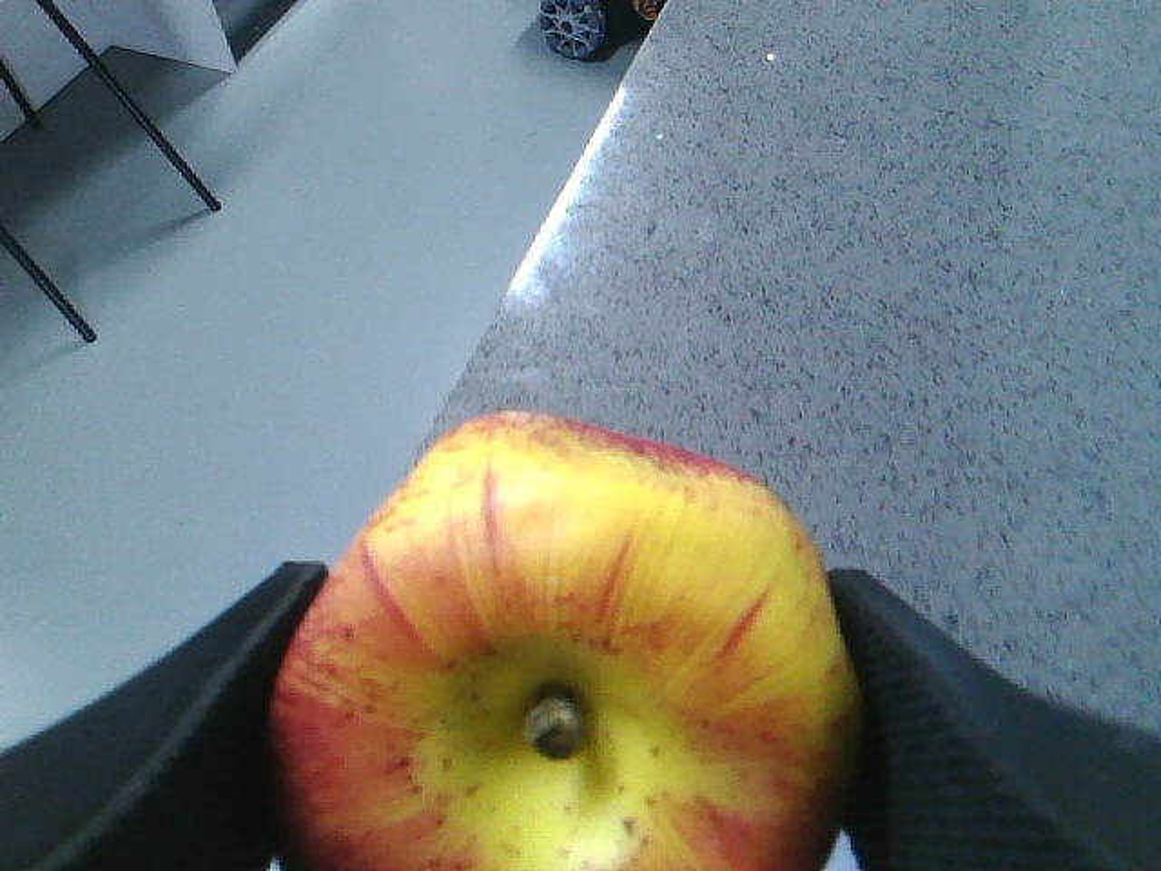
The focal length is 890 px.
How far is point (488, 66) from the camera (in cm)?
197.6
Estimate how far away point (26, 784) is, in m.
0.068
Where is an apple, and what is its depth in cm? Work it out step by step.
Location: (570, 661)
Opposite edges: (292, 641), (840, 641)
Size in pixels = 840 - 292 = 548 px
Real size ≈ 5.9 cm
Depth = focal length * real size / size in pixels = 890 * 5.9 / 548 = 9.6 cm
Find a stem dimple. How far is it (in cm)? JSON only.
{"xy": [554, 721], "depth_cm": 9.4}
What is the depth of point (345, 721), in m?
0.091
